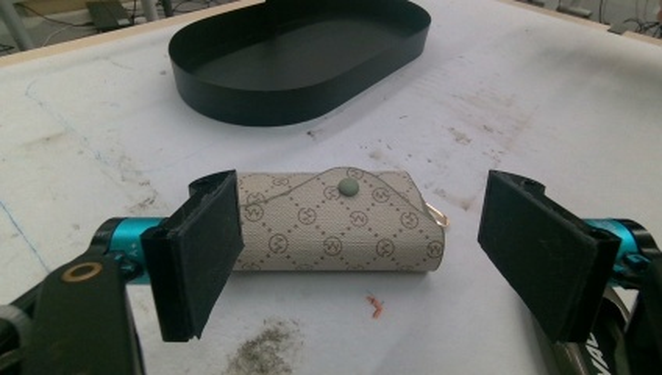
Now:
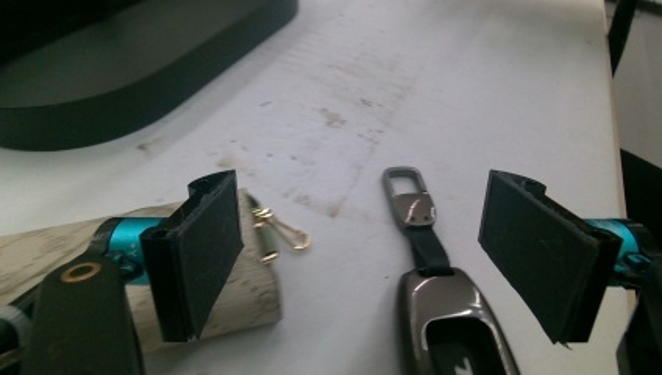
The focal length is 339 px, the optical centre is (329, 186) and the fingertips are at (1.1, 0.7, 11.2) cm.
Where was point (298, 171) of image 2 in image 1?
[434, 171]
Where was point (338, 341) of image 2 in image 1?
[477, 298]
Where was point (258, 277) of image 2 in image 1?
[430, 229]
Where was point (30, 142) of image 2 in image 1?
[230, 116]
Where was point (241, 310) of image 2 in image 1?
[414, 250]
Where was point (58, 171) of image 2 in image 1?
[252, 140]
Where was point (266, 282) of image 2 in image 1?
[436, 233]
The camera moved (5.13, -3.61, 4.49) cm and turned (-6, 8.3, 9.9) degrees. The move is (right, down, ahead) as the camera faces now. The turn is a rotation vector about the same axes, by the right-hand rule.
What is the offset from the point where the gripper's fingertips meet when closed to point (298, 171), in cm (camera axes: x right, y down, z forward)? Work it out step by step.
In image 1: (434, 171)
Lens distortion: small
With the camera's turn undone = (434, 171) rotated by (6, -8.3, -9.9) degrees = (376, 123)
Shift in x = 376 - 298 = 78 px
Pixels from centre = 376 - 329 = 47 px
Depth = (focal length * move right - pixels from centre * move ahead) / shift = (339 * 5.13 - 47 * 4.49) / 78 = (1739.07 - 211.03) / 78 = 1528.04 / 78 = 19.6 cm
Right of the camera = (x - centre x) * depth / focal length = (298 - 329) * 19.6 / 339 = -1.8 cm
Down from the camera = (y - centre y) * depth / focal length = (171 - 186) * 19.6 / 339 = -0.9 cm
From the fingertips = (right, down, depth) - fingertips = (-1.8, -0.9, 19.6) - (1.1, 0.7, 11.2) = (-2.9, -1.6, 8.4) cm
Between the fingers? no
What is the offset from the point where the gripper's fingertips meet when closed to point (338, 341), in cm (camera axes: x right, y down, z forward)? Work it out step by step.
In image 1: (477, 298)
Lens distortion: small
With the camera's turn undone = (477, 298) rotated by (6, -8.3, -9.9) degrees = (432, 234)
Shift in y = 234 - 341 = -107 px
Pixels from centre = 234 - 186 = 48 px
Depth = (focal length * move down - pixels from centre * move ahead) / shift = (339 * (-3.61) - 48 * 4.49) / (-107) = (-1223.79 - 215.52) / (-107) = -1439.31 / (-107) = 13.5 cm
Right of the camera = (x - centre x) * depth / focal length = (338 - 329) * 13.5 / 339 = 0.4 cm
Down from the camera = (y - centre y) * depth / focal length = (341 - 186) * 13.5 / 339 = 6.2 cm
From the fingertips = (right, down, depth) - fingertips = (0.4, 6.2, 13.5) - (1.1, 0.7, 11.2) = (-0.7, 5.5, 2.3) cm
Between the fingers? no
